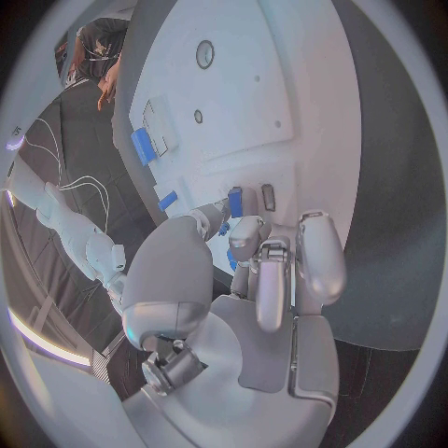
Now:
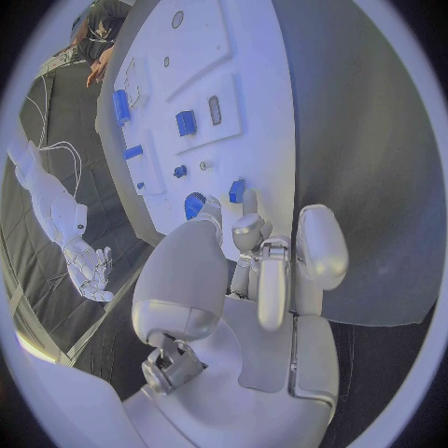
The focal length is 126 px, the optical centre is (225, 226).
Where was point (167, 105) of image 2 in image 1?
[204, 164]
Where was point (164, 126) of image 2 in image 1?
[202, 183]
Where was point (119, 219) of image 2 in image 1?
[148, 227]
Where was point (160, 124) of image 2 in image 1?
[196, 179]
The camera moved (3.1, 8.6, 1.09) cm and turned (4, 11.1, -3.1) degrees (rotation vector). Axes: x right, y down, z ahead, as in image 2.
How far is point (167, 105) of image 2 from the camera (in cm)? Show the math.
In image 1: (204, 164)
Lens distortion: too large to triangulate
Estimated depth ≈ 14.4 cm
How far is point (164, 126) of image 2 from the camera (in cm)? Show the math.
In image 1: (202, 183)
Lens distortion: too large to triangulate
Estimated depth ≈ 16.5 cm
